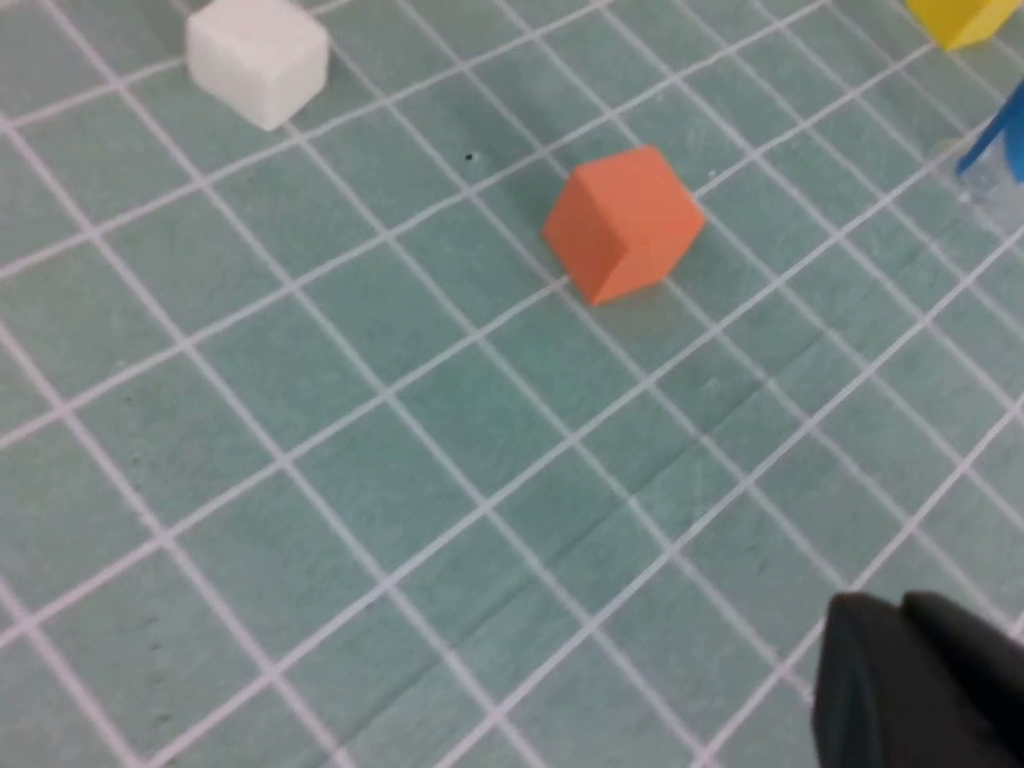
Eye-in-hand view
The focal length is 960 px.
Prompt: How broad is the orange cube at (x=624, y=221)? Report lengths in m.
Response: Around 0.050 m

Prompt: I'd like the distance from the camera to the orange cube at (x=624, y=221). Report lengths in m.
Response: Around 0.324 m

